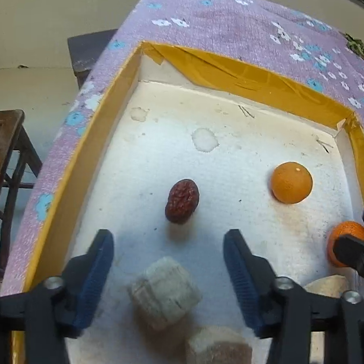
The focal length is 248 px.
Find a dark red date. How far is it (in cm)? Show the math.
Pixel: (182, 201)
Opposite edges: (177, 224), (189, 179)
Apparent span = √((189 - 177)² + (224 - 179)²) = 47 px
Physical span ≈ 3.0 cm
Distance = focal length · physical span / apparent span = 248 · 3.0 / 47 = 15.8 cm
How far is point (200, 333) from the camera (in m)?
0.104
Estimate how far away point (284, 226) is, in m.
0.165
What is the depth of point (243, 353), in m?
0.090
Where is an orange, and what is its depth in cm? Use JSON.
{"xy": [291, 183], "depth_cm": 16.0}
